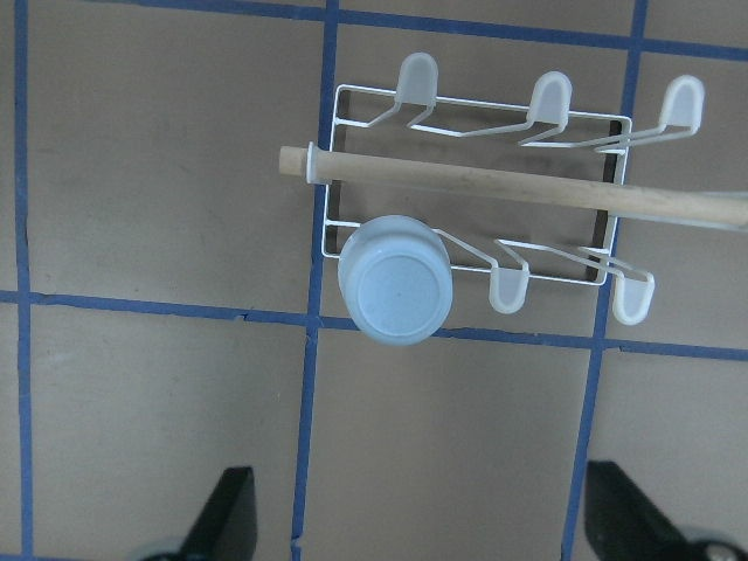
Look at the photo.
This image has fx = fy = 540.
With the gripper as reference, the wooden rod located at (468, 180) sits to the right.
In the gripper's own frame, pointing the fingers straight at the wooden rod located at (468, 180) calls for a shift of 1.3 inches right and 3.7 inches up.
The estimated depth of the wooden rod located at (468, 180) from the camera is 10.3 inches.
